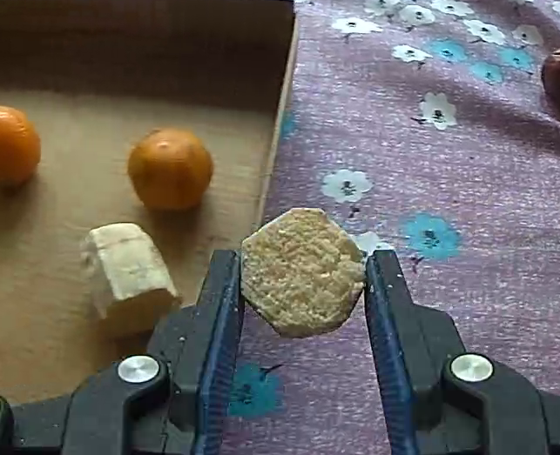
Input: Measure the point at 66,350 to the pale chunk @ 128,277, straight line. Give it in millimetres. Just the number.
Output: 43
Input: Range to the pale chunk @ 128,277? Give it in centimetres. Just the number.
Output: 17.0
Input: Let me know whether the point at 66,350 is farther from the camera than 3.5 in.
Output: yep
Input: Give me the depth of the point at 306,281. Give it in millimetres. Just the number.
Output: 119
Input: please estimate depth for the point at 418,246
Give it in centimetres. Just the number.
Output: 21.4
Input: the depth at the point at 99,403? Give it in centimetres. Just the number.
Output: 7.7
